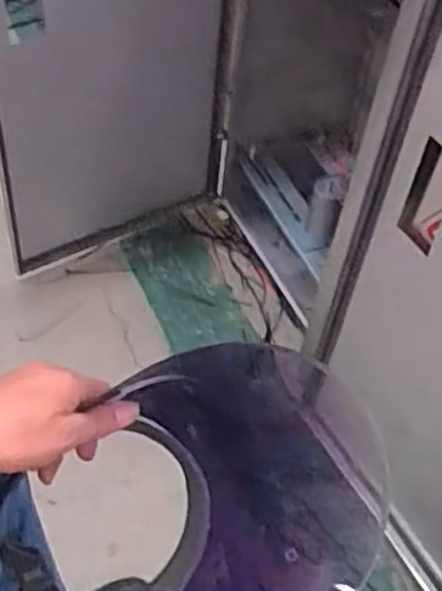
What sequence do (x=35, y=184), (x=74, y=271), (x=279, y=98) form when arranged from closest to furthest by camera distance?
1. (x=74, y=271)
2. (x=279, y=98)
3. (x=35, y=184)

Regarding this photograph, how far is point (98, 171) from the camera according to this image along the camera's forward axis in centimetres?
179.4

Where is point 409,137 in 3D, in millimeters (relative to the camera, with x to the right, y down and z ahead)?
(204, -171, 876)

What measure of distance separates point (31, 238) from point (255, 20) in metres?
0.706

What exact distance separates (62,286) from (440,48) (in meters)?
0.810

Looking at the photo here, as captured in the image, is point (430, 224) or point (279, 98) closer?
point (430, 224)

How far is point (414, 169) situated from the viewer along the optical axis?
2.943 feet

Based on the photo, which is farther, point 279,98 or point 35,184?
point 35,184

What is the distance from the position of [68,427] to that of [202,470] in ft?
0.415

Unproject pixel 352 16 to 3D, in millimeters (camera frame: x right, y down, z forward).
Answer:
(230, -488, 1426)

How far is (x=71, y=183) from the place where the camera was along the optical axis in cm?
181.2

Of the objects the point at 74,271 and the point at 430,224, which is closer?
the point at 430,224

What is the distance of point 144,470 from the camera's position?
119.4cm

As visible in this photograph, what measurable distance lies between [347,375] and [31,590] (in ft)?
1.890

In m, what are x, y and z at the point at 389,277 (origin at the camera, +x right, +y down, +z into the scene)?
(0.203, -0.022, 0.976)

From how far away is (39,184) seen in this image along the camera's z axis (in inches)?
71.55

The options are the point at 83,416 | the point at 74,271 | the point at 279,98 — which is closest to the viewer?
the point at 83,416

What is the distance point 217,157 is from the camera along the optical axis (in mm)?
1539

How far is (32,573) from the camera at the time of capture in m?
0.615

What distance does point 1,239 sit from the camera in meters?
1.425

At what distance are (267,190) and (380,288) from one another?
47.1 cm

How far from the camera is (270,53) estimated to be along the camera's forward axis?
1536mm

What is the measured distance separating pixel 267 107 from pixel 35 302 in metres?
0.609
